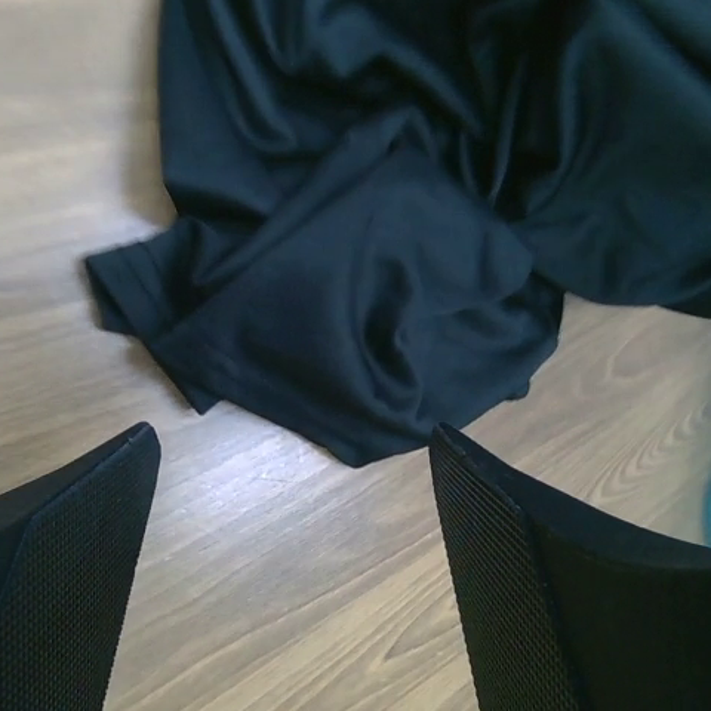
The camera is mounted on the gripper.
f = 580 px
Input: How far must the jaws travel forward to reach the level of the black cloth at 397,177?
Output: around 10.8 centimeters
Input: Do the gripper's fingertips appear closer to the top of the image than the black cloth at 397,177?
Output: no
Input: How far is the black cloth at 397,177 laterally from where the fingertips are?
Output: 3.7 centimeters right
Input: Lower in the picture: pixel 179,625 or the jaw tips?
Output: pixel 179,625
